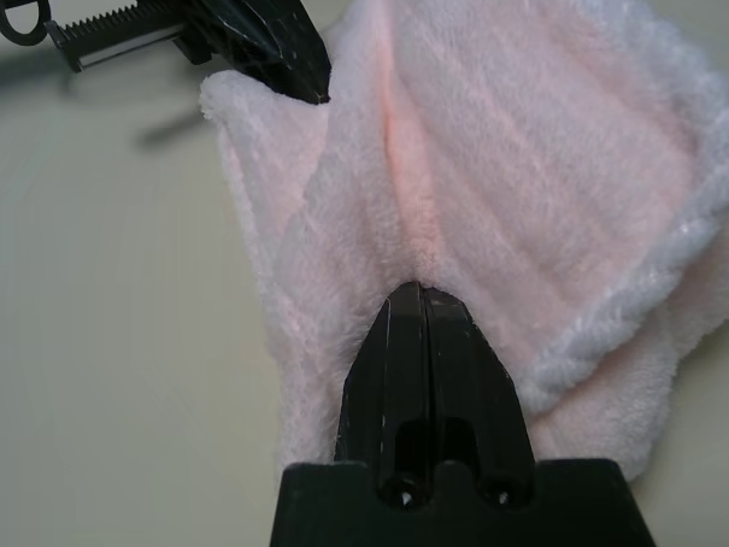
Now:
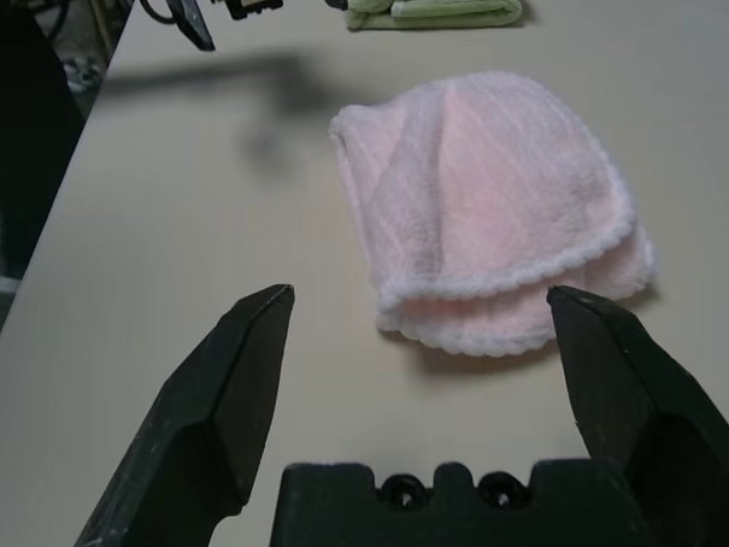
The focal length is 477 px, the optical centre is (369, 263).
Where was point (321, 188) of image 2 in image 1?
[198, 196]
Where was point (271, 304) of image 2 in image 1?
on the gripper
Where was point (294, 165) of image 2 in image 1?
[156, 159]
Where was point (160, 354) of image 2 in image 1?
out of view
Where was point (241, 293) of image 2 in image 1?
[40, 438]
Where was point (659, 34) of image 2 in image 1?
out of view
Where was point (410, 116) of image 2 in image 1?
moved
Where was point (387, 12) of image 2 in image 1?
out of view
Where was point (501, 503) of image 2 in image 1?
on the gripper
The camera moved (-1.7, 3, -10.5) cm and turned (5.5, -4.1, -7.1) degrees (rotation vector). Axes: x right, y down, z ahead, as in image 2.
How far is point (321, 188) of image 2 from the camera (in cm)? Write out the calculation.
Same point in image 1: (198, 196)
Lens distortion: small
Without the rotation = (198, 196) rotated by (-5.5, 4.1, 7.1) degrees = (244, 225)
Shift in x = 244 − 321 = -77 px
Pixels from centre = 244 − 369 = -125 px
Depth = (focal length × move right − pixels from centre × move ahead) / shift = (477 × (-1.7) − (-125) × (-10.5)) / (-77) = (-810.9 − 1312.5) / (-77) = -2123.4 / (-77) = 27.6 cm
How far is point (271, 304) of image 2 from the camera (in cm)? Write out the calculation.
Same point in image 1: it moves with the camera, so can't triangulate
Estimated depth ≈ 11.1 cm
